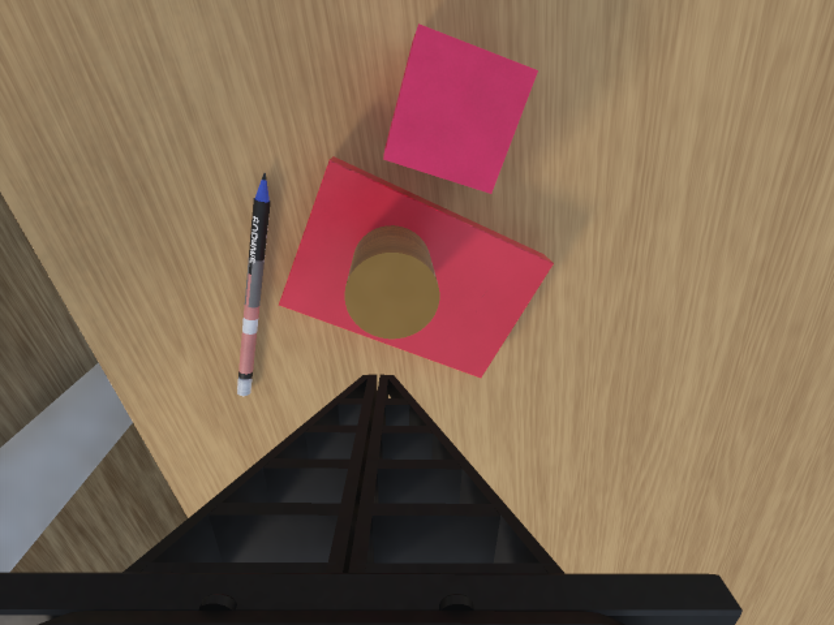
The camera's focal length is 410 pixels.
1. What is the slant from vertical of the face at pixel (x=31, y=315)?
0 deg
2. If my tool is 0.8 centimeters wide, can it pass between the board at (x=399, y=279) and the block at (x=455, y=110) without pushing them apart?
Yes
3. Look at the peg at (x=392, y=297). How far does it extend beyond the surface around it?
4.0 centimeters
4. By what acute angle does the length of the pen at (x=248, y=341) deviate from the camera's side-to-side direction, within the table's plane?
75 deg
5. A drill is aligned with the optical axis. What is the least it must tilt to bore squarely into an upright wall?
63 deg
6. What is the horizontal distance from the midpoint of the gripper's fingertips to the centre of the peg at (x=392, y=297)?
1.1 centimeters
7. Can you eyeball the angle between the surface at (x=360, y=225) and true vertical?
89 deg
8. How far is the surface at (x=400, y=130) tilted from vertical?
90 deg
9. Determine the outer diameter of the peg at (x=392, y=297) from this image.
3.8 centimeters
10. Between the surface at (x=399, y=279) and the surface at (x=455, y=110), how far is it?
6.4 centimeters
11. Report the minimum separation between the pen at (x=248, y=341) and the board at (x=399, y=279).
1.1 centimeters
